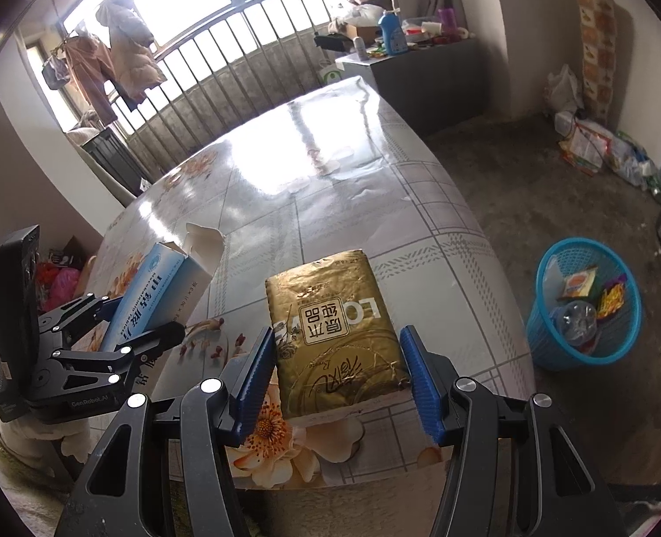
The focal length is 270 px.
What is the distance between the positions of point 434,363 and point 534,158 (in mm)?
1070

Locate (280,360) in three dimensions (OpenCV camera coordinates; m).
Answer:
(-0.020, 0.036, 0.101)

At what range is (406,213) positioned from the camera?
0.195 metres

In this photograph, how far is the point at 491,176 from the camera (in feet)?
2.498

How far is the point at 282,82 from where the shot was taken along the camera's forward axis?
1809 mm

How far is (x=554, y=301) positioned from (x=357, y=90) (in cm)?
49.2

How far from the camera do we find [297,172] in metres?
0.283

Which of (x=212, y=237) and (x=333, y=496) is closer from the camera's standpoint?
(x=333, y=496)

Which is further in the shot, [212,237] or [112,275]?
[112,275]

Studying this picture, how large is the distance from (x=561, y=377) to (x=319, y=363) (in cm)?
61.8

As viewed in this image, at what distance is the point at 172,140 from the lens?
1.914 meters

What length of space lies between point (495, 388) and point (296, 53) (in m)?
2.357

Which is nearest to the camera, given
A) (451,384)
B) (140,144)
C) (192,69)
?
(451,384)

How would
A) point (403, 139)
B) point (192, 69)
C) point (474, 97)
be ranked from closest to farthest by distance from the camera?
point (403, 139) → point (474, 97) → point (192, 69)

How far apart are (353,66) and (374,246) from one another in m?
1.008

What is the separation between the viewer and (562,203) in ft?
1.964

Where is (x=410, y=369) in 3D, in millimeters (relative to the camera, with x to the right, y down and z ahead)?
(30, 39, 95)

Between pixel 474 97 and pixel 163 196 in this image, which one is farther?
pixel 474 97

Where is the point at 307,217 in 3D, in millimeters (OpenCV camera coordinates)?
(-21, -45, 233)

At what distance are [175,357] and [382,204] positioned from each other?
220 mm

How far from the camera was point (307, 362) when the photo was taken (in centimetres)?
9.8

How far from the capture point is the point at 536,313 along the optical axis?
0.376 m

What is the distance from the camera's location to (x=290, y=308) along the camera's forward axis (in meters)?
0.114
